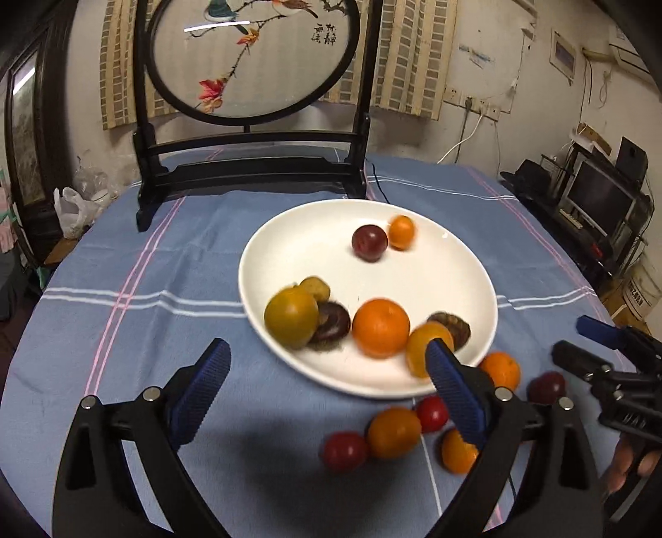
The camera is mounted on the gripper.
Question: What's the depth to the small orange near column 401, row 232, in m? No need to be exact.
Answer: about 0.29 m

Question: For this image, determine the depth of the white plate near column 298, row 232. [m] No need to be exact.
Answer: about 0.29 m

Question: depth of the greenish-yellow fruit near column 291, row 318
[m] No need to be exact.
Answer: about 0.16 m

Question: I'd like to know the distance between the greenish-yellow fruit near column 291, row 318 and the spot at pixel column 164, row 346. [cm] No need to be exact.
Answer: about 13 cm

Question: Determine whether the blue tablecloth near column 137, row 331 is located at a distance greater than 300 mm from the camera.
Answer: nope

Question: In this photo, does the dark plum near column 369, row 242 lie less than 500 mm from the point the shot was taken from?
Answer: yep

